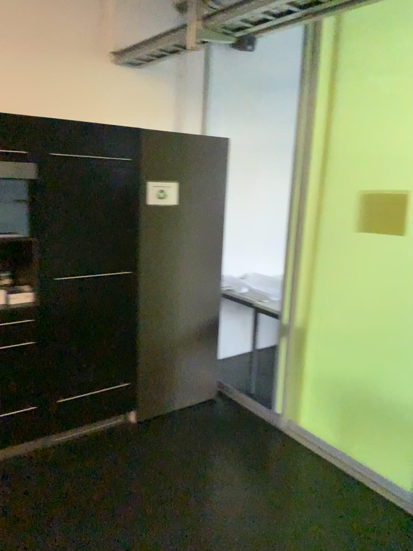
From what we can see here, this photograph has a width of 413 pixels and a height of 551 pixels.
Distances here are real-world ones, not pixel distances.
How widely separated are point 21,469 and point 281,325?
172 centimetres

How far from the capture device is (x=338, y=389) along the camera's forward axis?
2654mm

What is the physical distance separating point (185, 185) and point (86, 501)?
6.18 feet

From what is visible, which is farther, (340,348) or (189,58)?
(189,58)

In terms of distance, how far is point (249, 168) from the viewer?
405 cm

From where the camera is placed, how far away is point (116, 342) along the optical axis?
2855mm

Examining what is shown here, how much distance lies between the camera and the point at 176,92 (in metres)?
3.46

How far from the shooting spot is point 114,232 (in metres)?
2.70

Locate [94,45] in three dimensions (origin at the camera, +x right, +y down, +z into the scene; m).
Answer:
(-0.73, -1.48, 3.01)

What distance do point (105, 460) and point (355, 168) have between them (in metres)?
2.14

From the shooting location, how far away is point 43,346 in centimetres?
256

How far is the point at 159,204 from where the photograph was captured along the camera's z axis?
285 cm

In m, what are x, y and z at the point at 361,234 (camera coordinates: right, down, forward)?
(0.83, -0.19, 2.44)

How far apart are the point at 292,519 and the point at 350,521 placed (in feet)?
0.93

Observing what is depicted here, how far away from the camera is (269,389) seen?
3689 millimetres

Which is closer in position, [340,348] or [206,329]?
[340,348]

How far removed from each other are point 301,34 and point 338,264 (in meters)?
1.51

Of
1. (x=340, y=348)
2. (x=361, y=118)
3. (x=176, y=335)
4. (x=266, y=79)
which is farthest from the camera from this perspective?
(x=266, y=79)

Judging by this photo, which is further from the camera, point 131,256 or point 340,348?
point 131,256

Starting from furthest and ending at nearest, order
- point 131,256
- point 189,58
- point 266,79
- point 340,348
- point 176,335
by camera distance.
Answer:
point 266,79 > point 189,58 > point 176,335 > point 131,256 > point 340,348

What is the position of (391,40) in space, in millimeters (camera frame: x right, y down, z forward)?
(904, -1111, 2217)

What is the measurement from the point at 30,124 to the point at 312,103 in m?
1.55

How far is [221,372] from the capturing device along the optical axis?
13.5 ft
